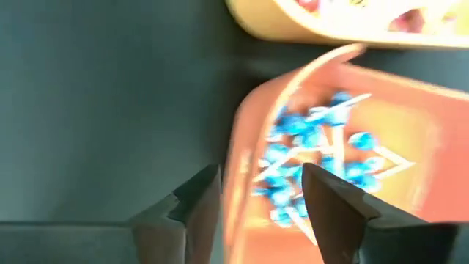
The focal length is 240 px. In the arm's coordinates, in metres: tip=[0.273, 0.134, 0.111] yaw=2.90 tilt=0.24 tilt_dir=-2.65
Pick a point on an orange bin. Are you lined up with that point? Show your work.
Orange bin: at (414, 112)
Where the gripper would land: (227, 129)
Error right in the image ≈ 0.205 m
Error up in the image ≈ 0.012 m
Image right, in the arm's axes = (cos(yaw), sin(yaw)) = (cos(2.90), sin(2.90)) = (-0.971, 0.239)
Image up, in the arm's axes = (-sin(yaw), cos(yaw)) = (-0.239, -0.971)
Move = error right · image right + error up · image up = 0.205 · (-0.971, 0.239) + 0.012 · (-0.239, -0.971) = (-0.202, 0.037) m
New position = tip + move = (0.273, 0.134) + (-0.202, 0.037) = (0.071, 0.171) m
Distance to move = √((-0.202)² + 0.037²) = 0.205 m
Lined up (within 0.02 m)? 0.205 ≥ 0.02, so no
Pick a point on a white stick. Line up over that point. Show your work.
White stick: at (292, 212)
Where the gripper would land: (227, 129)
Error right in the image ≈ 0.069 m
Error up in the image ≈ -0.091 m
Image right, in the arm's axes = (cos(yaw), sin(yaw)) = (cos(2.90), sin(2.90)) = (-0.971, 0.239)
Image up, in the arm's axes = (-sin(yaw), cos(yaw)) = (-0.239, -0.971)
Move = error right · image right + error up · image up = 0.069 · (-0.971, 0.239) + (-0.091) · (-0.239, -0.971) = (-0.045, 0.105) m
New position = tip + move = (0.273, 0.134) + (-0.045, 0.105) = (0.228, 0.239) m
Distance to move = √((-0.045)² + 0.105²) = 0.114 m
Lined up already (within 0.02 m)? 0.114 ≥ 0.02, so no
